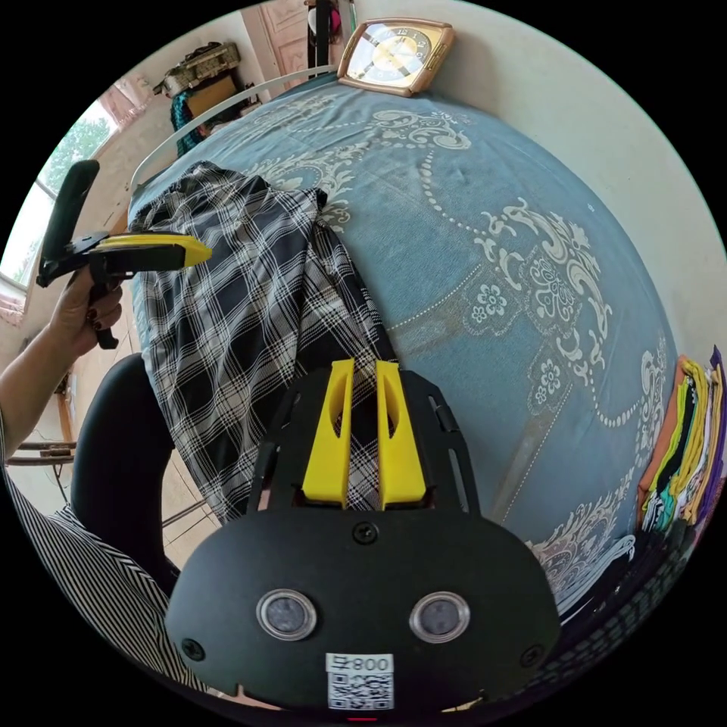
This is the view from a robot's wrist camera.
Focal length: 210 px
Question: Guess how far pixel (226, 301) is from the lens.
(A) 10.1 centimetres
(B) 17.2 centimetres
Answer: B

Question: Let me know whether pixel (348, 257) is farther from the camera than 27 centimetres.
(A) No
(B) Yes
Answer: A

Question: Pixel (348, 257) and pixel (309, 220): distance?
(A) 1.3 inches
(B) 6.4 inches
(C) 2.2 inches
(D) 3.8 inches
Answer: C

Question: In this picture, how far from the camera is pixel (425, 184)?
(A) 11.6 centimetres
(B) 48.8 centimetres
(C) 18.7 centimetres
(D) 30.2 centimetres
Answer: C

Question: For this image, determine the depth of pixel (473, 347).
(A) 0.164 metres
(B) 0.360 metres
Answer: A

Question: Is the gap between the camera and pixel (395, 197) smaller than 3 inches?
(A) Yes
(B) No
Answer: B

